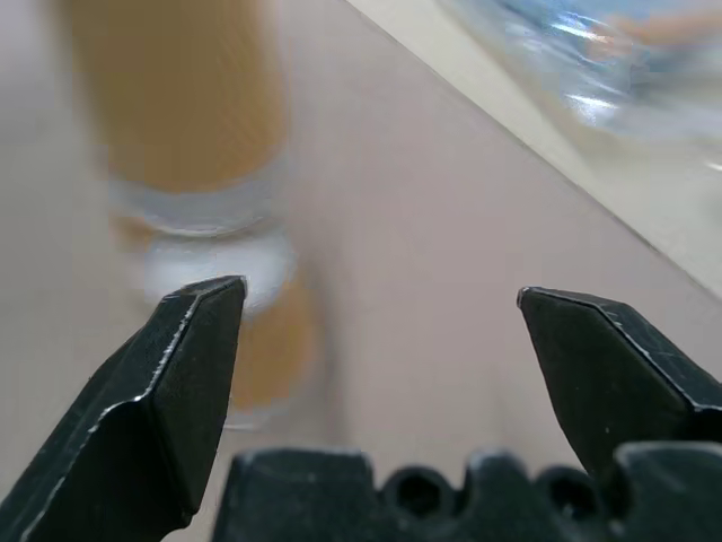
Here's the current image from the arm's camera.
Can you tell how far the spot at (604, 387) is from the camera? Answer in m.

0.073m

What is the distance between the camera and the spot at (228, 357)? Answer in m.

0.087m

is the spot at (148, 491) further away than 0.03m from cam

yes

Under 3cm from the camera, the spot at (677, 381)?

no

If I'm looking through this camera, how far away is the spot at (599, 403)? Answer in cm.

7.4cm

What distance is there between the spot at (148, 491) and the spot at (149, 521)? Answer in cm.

0.4cm

